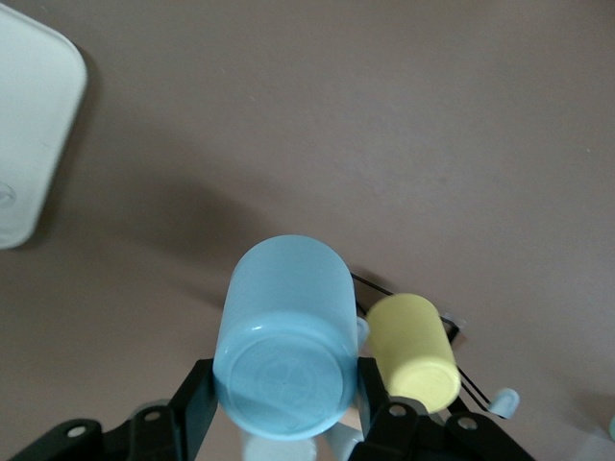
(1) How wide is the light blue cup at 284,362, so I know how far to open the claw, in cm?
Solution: approx. 5.6cm
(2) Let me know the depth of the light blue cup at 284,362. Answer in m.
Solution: approx. 0.142m
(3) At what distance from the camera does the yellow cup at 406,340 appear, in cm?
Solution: approx. 32.0cm
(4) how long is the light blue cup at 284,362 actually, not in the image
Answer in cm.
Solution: approx. 10.3cm
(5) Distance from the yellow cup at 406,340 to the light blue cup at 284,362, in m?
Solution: approx. 0.205m
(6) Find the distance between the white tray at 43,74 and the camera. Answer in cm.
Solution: approx. 34.9cm
